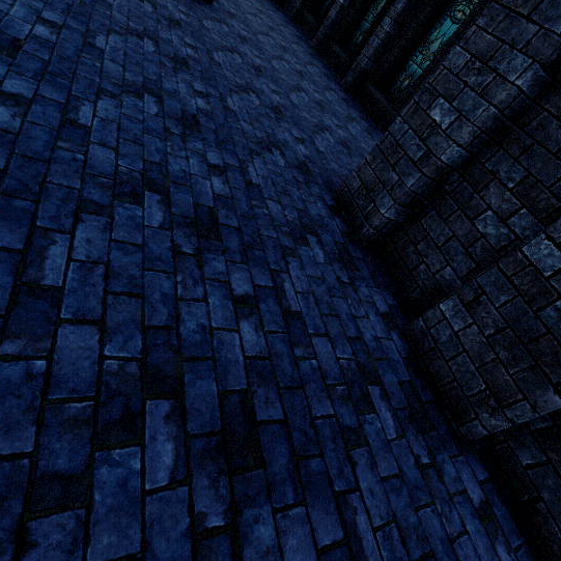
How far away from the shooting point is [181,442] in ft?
5.06

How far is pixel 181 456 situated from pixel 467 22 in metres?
9.06

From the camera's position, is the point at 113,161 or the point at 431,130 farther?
the point at 431,130

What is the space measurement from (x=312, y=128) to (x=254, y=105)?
1.21 m

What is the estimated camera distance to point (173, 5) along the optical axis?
549 cm

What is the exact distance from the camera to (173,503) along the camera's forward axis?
1.40 m

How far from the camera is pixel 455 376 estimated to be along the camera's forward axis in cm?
264

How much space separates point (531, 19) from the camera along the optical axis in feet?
8.02

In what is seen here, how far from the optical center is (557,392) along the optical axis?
210 centimetres

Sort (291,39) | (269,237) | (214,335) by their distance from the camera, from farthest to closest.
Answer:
(291,39), (269,237), (214,335)

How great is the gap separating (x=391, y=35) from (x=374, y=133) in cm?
296

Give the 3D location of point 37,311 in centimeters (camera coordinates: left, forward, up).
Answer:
(111, 154, -14)

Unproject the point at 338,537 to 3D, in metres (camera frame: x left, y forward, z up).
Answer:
(-0.28, 1.66, -1.23)

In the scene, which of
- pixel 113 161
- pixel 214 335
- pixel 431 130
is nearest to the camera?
pixel 214 335

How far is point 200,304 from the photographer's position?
2.05m

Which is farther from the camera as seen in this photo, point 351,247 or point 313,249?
point 351,247

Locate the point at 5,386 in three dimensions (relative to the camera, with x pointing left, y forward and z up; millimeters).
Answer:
(1063, 1329, -403)

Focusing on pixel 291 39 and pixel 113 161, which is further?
pixel 291 39

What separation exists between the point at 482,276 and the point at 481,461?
1402 mm

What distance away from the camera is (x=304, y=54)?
9308 millimetres

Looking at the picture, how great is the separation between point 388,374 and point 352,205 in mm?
2029

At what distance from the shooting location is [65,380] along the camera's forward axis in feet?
4.74

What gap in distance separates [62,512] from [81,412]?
337 mm
